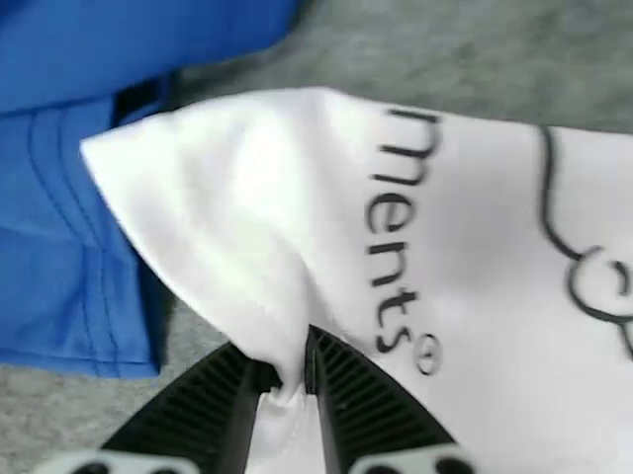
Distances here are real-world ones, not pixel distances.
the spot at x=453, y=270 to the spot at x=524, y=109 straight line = 4 cm
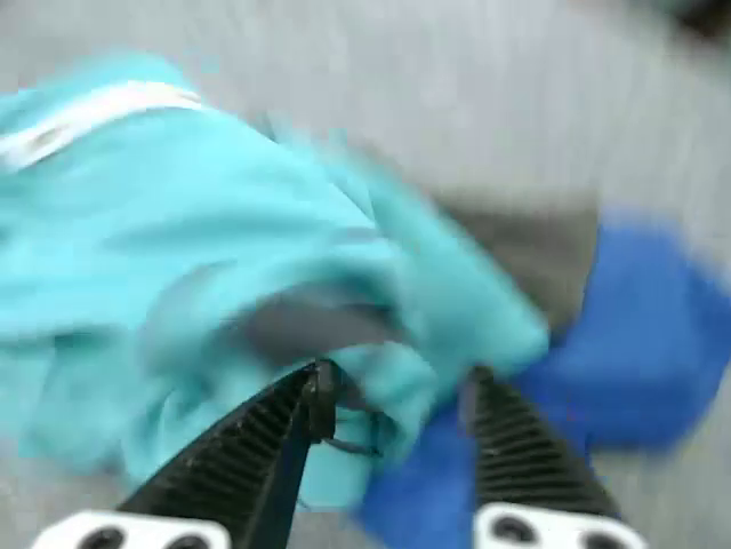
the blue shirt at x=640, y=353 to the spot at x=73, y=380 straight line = 23 cm
